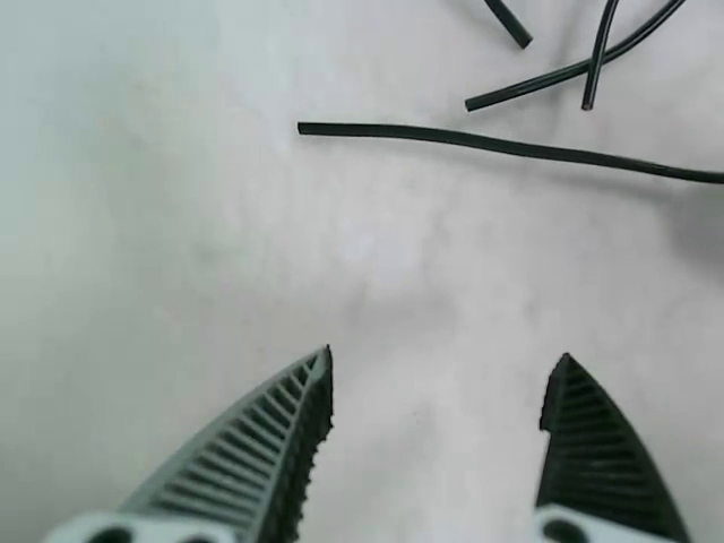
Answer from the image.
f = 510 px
the spot at pixel (111, 33) camera depth ... 19.2 cm
the spot at pixel (52, 203) depth (from camera) ... 18.7 cm
depth to the spot at pixel (653, 346) ... 15.4 cm
